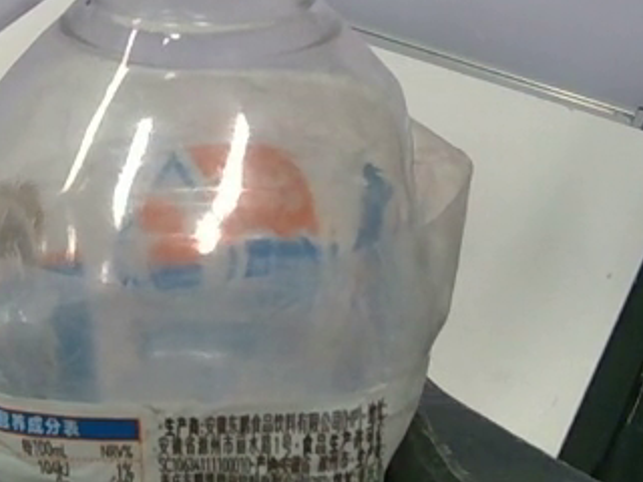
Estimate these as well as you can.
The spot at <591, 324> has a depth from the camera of 0.694 m.
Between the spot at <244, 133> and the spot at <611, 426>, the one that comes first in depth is the spot at <244, 133>.
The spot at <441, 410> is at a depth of 0.104 m.
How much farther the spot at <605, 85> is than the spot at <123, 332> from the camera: 0.839 m.
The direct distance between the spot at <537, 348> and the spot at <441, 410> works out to 0.592 m.
